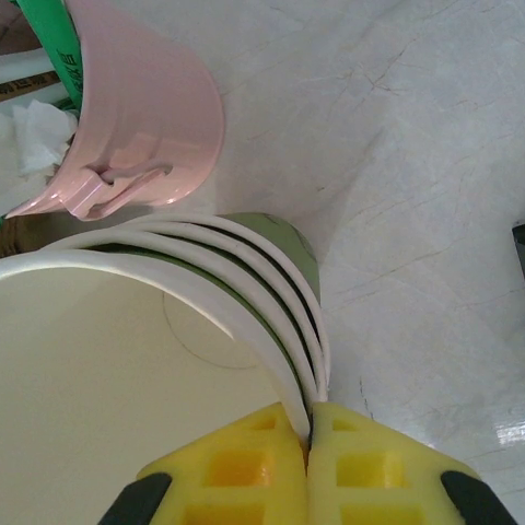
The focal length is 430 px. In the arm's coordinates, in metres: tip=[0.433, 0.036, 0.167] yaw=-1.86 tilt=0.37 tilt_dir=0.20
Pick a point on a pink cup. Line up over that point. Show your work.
Pink cup: at (146, 147)
Going straight down, the gripper lands at: (352, 291)
Error right in the image ≈ -0.076 m
Error up in the image ≈ 0.071 m
Image right, in the arm's axes = (cos(yaw), sin(yaw)) = (cos(-1.86), sin(-1.86)) = (-0.285, -0.958)
Image up, in the arm's axes = (-sin(yaw), cos(yaw)) = (0.958, -0.285)
Move = error right × image right + error up × image up = -0.076 × (-0.285, -0.958) + 0.071 × (0.958, -0.285) = (0.090, 0.053) m
Goal = tip + move = (0.433, 0.036) + (0.090, 0.053) = (0.523, 0.089) m
Distance to move = √(0.090² + 0.053²) = 0.104 m
Lined up before the move (within 0.02 m)? 0.104 ≥ 0.02, so no
